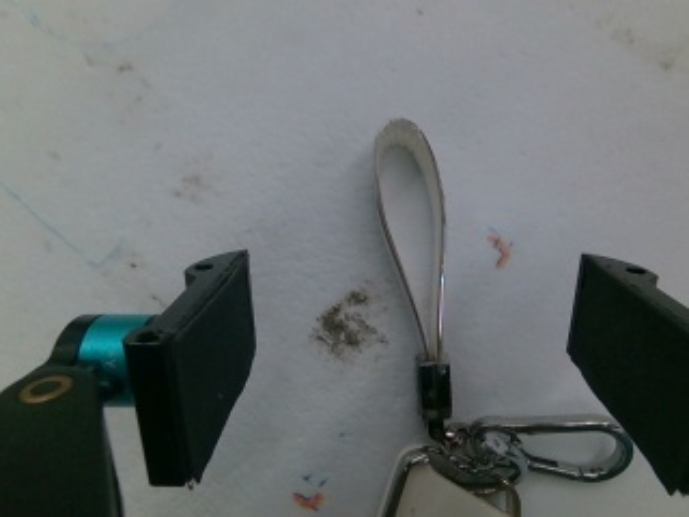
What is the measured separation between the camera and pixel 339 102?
0.552 feet

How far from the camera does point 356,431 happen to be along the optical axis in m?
0.145

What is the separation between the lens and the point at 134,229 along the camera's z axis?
165 millimetres

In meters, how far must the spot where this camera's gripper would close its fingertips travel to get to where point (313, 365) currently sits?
0.052

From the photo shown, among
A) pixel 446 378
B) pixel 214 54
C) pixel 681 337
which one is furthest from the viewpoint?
pixel 214 54

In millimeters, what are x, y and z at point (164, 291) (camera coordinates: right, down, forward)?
(-60, 11, 159)

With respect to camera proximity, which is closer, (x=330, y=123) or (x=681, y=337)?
(x=681, y=337)

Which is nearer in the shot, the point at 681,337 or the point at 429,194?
the point at 681,337

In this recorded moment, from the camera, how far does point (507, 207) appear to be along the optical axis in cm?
15.5

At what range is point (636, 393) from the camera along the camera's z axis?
0.080m

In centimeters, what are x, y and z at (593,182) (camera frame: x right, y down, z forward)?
(8.5, -2.6, 15.5)

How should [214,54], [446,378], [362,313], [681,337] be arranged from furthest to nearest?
1. [214,54]
2. [362,313]
3. [446,378]
4. [681,337]

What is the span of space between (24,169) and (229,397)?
13.8 cm

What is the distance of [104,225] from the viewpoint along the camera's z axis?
0.544ft

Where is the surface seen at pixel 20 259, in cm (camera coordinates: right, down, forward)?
(-11.2, 0.0, 16.6)

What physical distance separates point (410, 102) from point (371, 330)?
0.268 ft

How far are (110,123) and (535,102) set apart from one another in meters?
0.153

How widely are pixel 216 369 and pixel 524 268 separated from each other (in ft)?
0.350

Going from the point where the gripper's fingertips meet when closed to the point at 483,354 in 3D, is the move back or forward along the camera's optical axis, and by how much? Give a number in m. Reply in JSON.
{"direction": "forward", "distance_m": 0.034}

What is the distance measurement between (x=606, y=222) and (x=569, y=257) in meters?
0.018

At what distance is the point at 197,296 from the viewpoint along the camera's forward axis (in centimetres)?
8.3

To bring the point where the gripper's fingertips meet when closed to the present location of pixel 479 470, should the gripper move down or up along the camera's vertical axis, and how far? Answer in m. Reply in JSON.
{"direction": "down", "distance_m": 0.053}

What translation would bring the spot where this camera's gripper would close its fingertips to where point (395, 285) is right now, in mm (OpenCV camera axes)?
(2, 1, 40)

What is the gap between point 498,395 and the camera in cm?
14.4

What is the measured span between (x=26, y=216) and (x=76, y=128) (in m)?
0.036

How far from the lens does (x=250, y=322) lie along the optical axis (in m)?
0.109

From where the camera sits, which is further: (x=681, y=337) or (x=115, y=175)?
(x=115, y=175)
